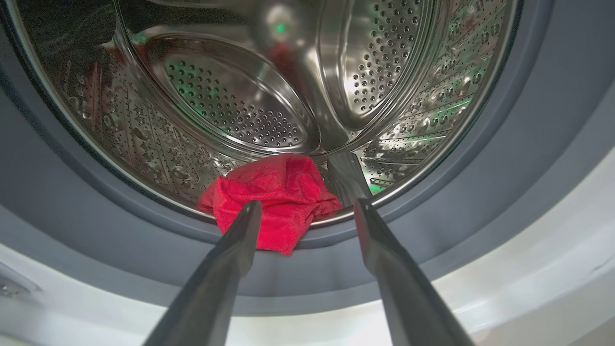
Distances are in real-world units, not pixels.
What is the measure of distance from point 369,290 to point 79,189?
226mm

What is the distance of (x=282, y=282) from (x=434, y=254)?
0.389 ft

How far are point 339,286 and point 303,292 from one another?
0.095 feet

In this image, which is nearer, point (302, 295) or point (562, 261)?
point (562, 261)

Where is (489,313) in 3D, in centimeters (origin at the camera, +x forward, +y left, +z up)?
(15.5, -12.4, -9.8)

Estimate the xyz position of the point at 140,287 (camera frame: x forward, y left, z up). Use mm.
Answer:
(155, 113, -80)

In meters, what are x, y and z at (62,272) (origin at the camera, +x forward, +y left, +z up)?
(0.126, 0.140, -0.059)

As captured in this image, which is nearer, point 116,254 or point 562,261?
point 562,261

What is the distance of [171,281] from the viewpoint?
172 millimetres

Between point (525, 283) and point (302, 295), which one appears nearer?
point (525, 283)

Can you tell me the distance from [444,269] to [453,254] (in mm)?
11

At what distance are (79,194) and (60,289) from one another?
6.7 centimetres

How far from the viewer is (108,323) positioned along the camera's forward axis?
140 mm

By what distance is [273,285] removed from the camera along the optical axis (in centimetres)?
19.4

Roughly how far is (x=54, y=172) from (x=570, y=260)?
32.2cm

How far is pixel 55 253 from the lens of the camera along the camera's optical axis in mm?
127

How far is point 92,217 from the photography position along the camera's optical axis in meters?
0.161

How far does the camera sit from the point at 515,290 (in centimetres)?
14.5

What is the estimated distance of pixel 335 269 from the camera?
194 mm

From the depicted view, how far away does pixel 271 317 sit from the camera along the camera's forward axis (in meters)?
0.175

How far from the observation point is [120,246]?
0.541 ft
